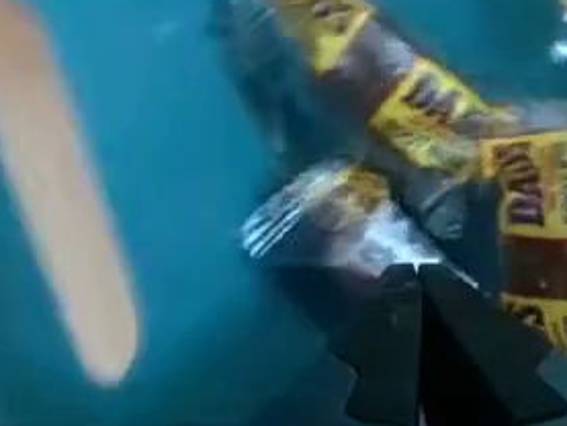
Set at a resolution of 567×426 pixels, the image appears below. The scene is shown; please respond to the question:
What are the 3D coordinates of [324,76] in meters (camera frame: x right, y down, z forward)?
(0.008, -0.027, 0.131)

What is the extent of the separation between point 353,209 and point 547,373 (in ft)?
0.223

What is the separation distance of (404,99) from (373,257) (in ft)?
0.102

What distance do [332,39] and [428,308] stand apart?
63 millimetres

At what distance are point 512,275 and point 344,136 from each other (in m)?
0.042

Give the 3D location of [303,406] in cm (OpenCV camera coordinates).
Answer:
(0.2, 1.8, 6.3)

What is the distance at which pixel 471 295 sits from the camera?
3.49 inches

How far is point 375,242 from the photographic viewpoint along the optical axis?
0.129m

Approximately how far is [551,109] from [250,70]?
0.205 feet

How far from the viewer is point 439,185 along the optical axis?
0.409 feet

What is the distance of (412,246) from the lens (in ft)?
0.419

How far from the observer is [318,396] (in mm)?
64

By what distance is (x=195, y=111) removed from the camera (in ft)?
0.484

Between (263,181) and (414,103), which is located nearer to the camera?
(414,103)

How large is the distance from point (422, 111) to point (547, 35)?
32 millimetres

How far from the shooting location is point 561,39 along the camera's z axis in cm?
12.7

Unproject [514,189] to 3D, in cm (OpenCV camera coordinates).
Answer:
(4.2, -0.4, 11.7)

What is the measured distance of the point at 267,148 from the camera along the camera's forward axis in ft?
0.474

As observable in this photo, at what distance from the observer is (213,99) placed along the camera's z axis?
0.147m
